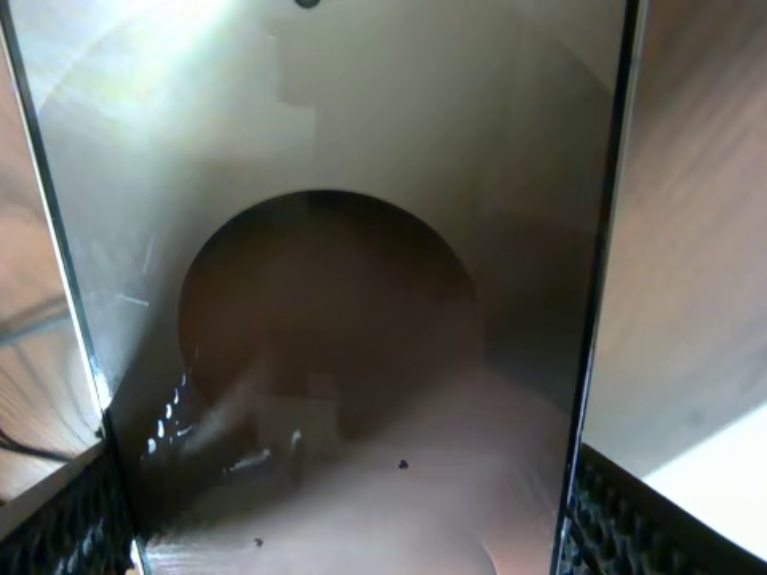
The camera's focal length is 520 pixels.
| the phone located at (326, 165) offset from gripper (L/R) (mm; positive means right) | -3 |
